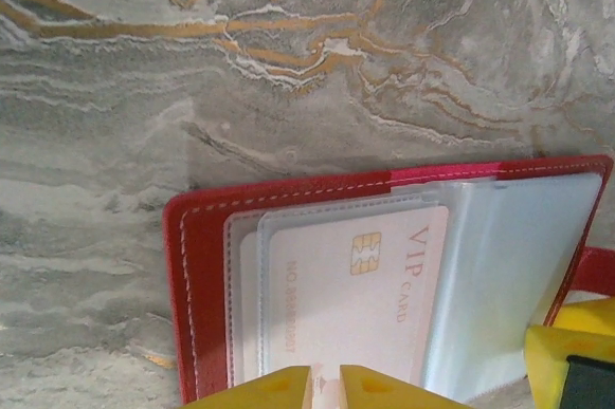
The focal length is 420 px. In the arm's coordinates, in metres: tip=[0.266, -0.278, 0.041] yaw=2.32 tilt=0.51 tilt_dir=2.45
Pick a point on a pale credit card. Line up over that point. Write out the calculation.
Pale credit card: at (347, 284)
Where the gripper would land: (285, 337)
Offset right in the picture ~ 0.019 m
Offset up in the picture ~ 0.011 m
Picture right, in the arm's axes = (cos(yaw), sin(yaw)) = (cos(2.32), sin(2.32)) = (-0.681, 0.732)
Picture up, in the arm's axes = (-sin(yaw), cos(yaw)) = (-0.732, -0.681)
Move = offset right * picture right + offset up * picture up = 0.019 * (-0.681, 0.732) + 0.011 * (-0.732, -0.681) = (-0.021, 0.006) m
Goal = tip + move = (0.266, -0.278) + (-0.021, 0.006) = (0.245, -0.272) m
Distance to move = sqrt((-0.021)**2 + 0.006**2) = 0.022 m
Already lined up (within 0.02 m)? 0.022 >= 0.02, so no
